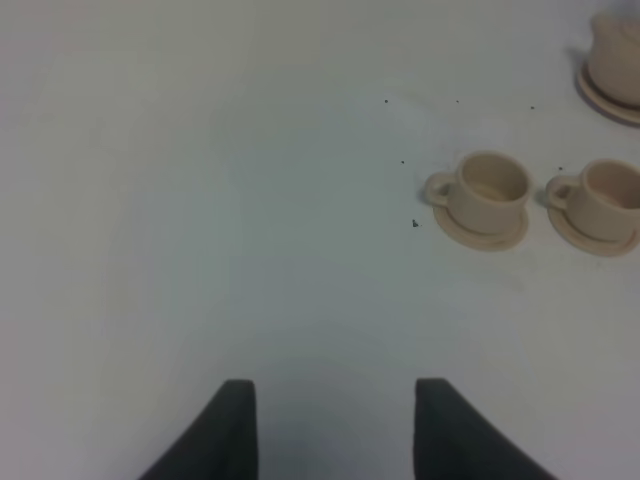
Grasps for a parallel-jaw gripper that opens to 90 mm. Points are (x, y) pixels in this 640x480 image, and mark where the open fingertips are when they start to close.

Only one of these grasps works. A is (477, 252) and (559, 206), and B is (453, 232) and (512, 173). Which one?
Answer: B

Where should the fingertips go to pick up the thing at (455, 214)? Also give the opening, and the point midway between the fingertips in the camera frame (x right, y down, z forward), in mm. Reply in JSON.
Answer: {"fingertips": [[415, 184], [507, 246]], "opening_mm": 86, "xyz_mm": [103, -23, 465]}

